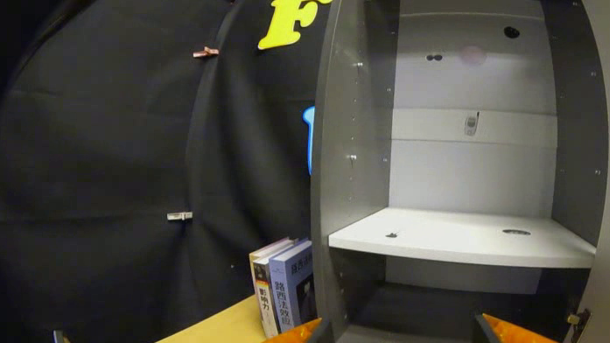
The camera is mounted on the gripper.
The z-distance from the camera to the cabinet seen at (464, 136) is 46 cm.
The camera sees the surface at (228, 57) at a depth of 103 cm.
Of the surface at (247, 150) and the surface at (500, 99), the more distant from the viewpoint is the surface at (247, 150).
The range from the camera to the surface at (193, 206) is 102 cm.
Between the surface at (236, 59) and the surface at (527, 307), the one closer to the camera is the surface at (527, 307).
In camera coordinates, the surface at (183, 200) has a depth of 101 cm.
The vector from the surface at (183, 200) to the cabinet seen at (464, 136) has a length of 96 cm.
